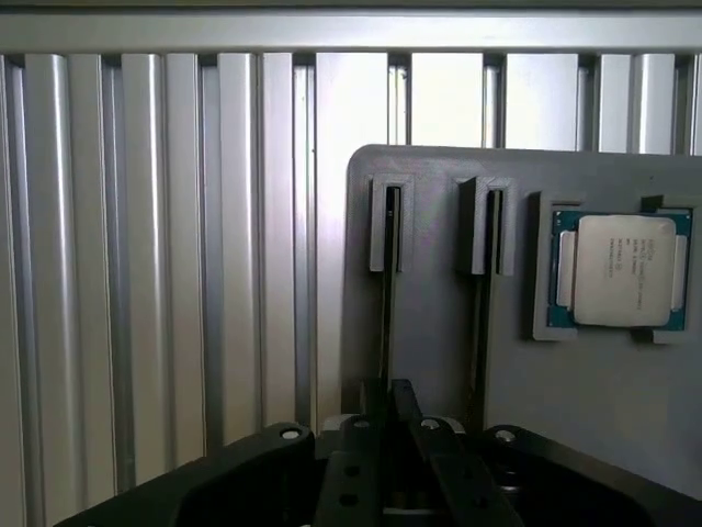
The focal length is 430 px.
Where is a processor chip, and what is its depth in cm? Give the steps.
Position in the image: (625, 253)
Endpoints: (621, 326), (627, 216)
Apparent size = sqrt((627 - 621)^2 + (326 - 216)^2) = 110 px
Actual size: about 4.2 cm
Distance from the camera = focal length * actual size / apparent size = 430 * 4.2 / 110 = 16.4 cm
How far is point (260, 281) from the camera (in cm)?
18.4
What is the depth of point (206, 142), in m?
0.182
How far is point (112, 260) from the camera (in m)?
0.184
